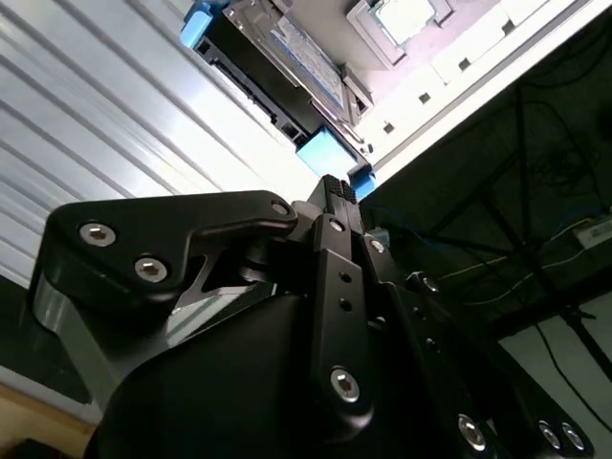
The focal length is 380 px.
> Estimate the real-world distance between the spot at pixel [426, 265] and the spot at pixel [380, 426]. Give it in inches.
58.3 inches
> what is distance of the spot at pixel [318, 86] to the camera
Give it in inches.
8.1 inches
> the spot at pixel [380, 426] further from lens than the spot at pixel [425, 164]
nope
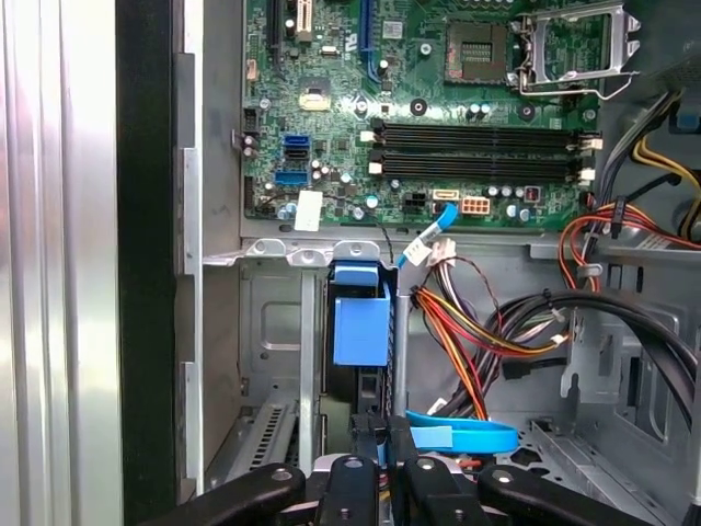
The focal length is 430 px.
> Estimate the real-world distance between the spot at pixel [54, 18] and the spot at pixel [541, 56]. Give it in inches.
13.4 inches
> what is distance of the spot at pixel [54, 18] to the camera
Give it in inches.
12.0 inches
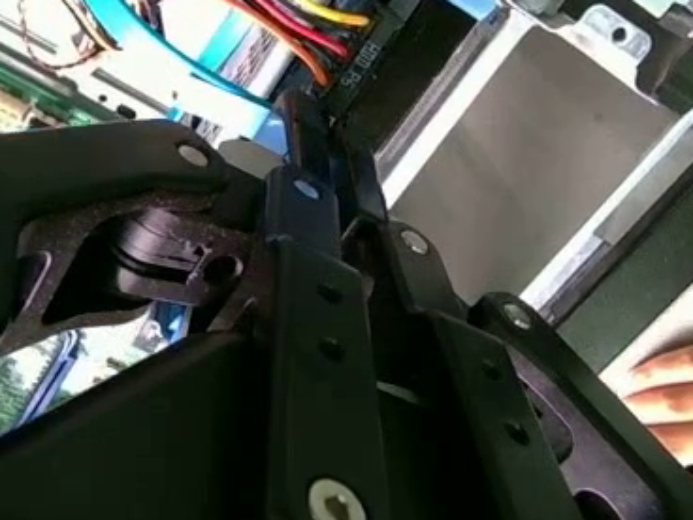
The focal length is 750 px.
> Estimate the real-world distance between the spot at pixel [400, 456] and the spot at pixel [377, 447]. Give it in inches.
0.5 inches
> what is distance of the spot at pixel [398, 500] to the camera
Give it in inches.
3.2 inches
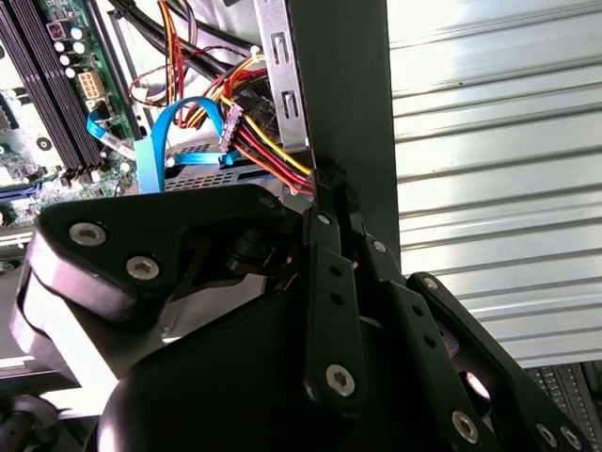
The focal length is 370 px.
> Estimate the real-world distance between the spot at pixel [484, 402] and the spot at pixel [330, 249]. Give it in inches.
2.2 inches
> what is distance of the spot at pixel [555, 257] to the camera
Give it in inches.
15.8 inches
